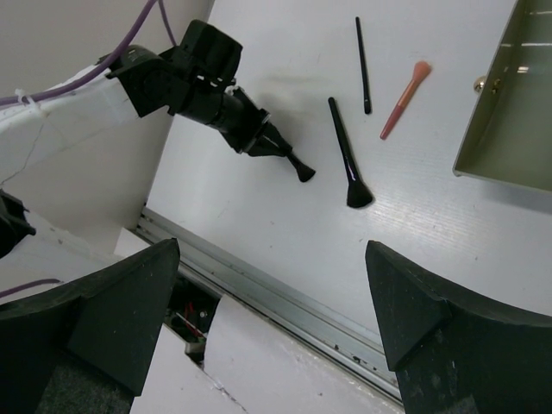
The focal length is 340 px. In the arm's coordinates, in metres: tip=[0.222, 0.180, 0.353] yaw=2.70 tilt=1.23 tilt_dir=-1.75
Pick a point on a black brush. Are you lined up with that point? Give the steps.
Black brush: at (359, 196)
Going straight down, the gripper lands at: (446, 279)
Error right in the picture ~ -0.101 m
Error up in the picture ~ 0.119 m
Picture right, in the arm's axes = (cos(yaw), sin(yaw)) = (cos(2.70), sin(2.70)) = (-0.904, 0.427)
Picture up, in the arm's axes = (-sin(yaw), cos(yaw)) = (-0.427, -0.904)
Move = error right * picture right + error up * picture up = -0.101 * (-0.904, 0.427) + 0.119 * (-0.427, -0.904) = (0.040, -0.151) m
New position = tip + move = (0.222, 0.180) + (0.040, -0.151) = (0.262, 0.029) m
Length of the move = sqrt(0.040**2 + (-0.151)**2) = 0.156 m
Lined up (within 0.02 m)? 0.156 >= 0.02, so no
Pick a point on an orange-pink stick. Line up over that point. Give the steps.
Orange-pink stick: at (423, 69)
Going straight down, the gripper lands at: (446, 279)
Error right in the picture ~ 0.007 m (as if seen from straight overhead; perspective puts the point's pixel left of the landing spot)
Error up in the picture ~ 0.282 m
Picture right, in the arm's axes = (cos(yaw), sin(yaw)) = (cos(2.70), sin(2.70)) = (-0.904, 0.427)
Picture up, in the arm's axes = (-sin(yaw), cos(yaw)) = (-0.427, -0.904)
Move = error right * picture right + error up * picture up = 0.007 * (-0.904, 0.427) + 0.282 * (-0.427, -0.904) = (-0.127, -0.252) m
New position = tip + move = (0.222, 0.180) + (-0.127, -0.252) = (0.095, -0.072) m
Length of the move = sqrt((-0.127)**2 + (-0.252)**2) = 0.282 m
Lined up to begin with (within 0.02 m)? 0.282 >= 0.02, so no
